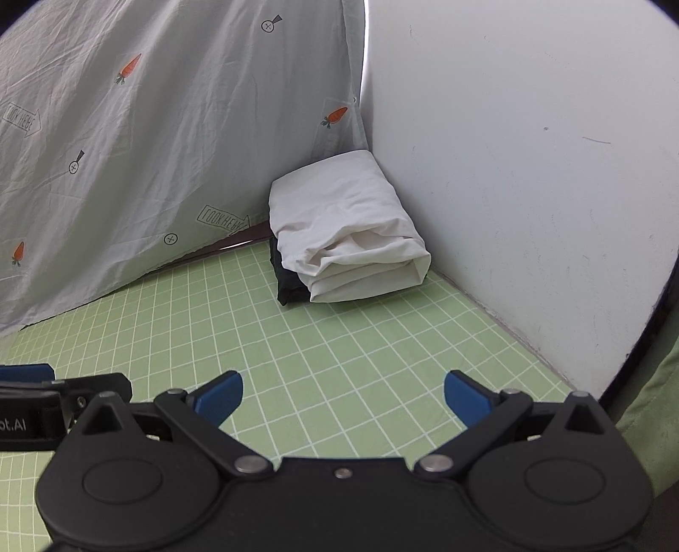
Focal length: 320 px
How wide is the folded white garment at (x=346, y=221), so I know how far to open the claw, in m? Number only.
0.215
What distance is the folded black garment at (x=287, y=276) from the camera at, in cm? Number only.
50.5
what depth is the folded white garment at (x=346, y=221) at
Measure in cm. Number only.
48.2
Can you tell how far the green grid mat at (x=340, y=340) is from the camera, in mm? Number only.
452
